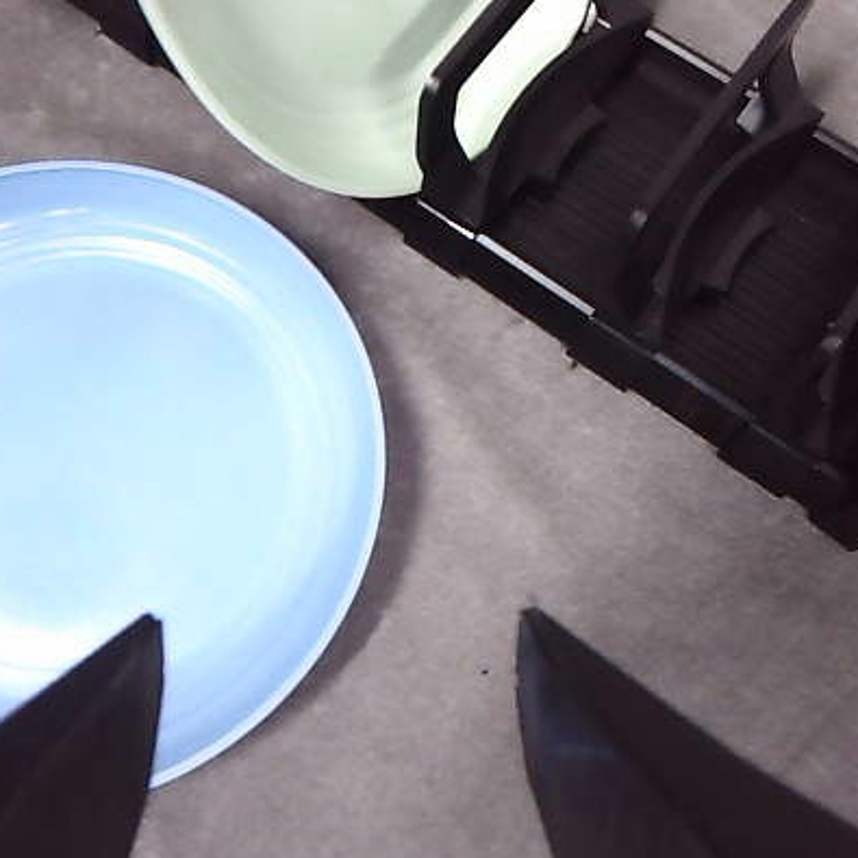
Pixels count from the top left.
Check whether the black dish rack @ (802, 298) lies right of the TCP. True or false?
true
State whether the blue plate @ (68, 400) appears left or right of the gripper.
left
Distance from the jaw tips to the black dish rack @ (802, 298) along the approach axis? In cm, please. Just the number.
21.6
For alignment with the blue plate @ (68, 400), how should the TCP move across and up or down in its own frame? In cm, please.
left by 8.7; down by 4.0
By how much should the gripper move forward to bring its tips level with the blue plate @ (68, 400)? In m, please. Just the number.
0.194
